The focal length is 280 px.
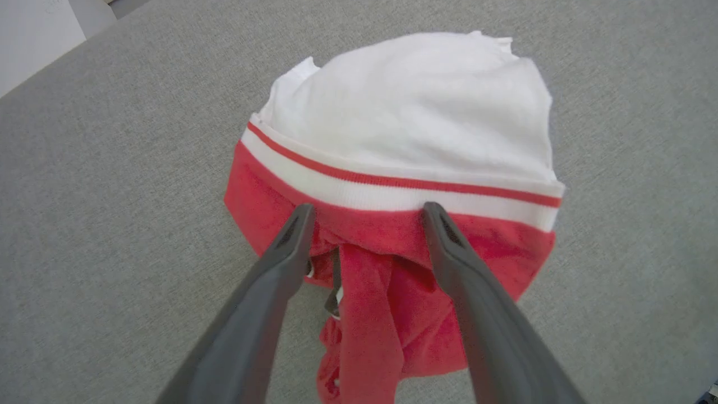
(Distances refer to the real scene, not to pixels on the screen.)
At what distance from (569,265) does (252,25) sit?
0.839ft

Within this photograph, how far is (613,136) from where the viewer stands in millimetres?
175

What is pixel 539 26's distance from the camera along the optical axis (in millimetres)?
184

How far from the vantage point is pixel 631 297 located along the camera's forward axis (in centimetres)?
16.8

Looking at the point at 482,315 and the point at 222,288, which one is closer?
the point at 482,315

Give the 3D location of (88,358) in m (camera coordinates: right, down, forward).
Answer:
(-0.156, 0.097, 0.148)

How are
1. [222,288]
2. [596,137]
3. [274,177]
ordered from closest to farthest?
[274,177] < [222,288] < [596,137]

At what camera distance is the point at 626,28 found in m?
0.186

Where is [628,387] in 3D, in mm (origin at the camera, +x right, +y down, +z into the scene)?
(177, 130, 166)

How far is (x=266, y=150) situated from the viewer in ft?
0.414

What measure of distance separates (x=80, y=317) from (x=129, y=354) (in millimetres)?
37

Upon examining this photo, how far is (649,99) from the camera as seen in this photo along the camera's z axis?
0.179m

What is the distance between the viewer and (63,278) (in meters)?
0.153

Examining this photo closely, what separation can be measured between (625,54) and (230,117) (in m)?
0.272

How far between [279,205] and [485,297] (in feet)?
0.312

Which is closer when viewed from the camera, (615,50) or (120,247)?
(120,247)

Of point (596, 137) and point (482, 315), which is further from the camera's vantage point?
point (596, 137)

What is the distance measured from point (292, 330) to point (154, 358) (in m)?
0.080

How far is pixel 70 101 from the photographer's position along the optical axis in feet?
0.570

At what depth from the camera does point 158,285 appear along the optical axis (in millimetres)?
153

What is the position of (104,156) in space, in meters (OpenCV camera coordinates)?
(-0.159, -0.021, 0.165)

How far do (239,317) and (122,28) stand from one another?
0.233 m

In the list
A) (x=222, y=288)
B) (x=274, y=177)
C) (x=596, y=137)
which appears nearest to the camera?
(x=274, y=177)
